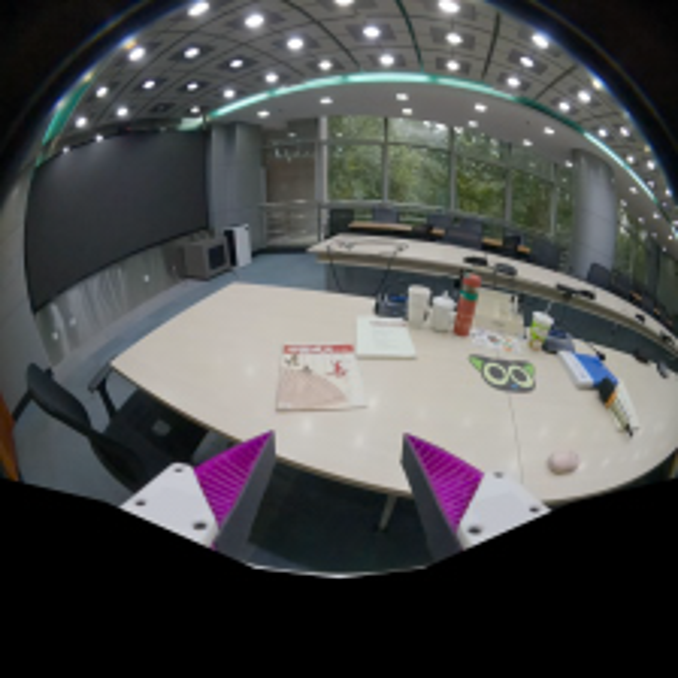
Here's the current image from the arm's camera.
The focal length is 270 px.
depth of the spot at 394,125
(Unit: cm)
384 cm
The spot at 407,161 or the spot at 476,431: which one is farther away from the camera?
the spot at 407,161
Not the pixel distance, the real one: how far is the spot at 410,174 from the spot at 410,349 in cm?
496 cm
In terms of distance from the camera, does the spot at 537,355 exceed the spot at 410,174?
nope
Please compute the straight-line distance between the spot at 476,431 and the spot at 407,161. (Unit: cm)
532 cm
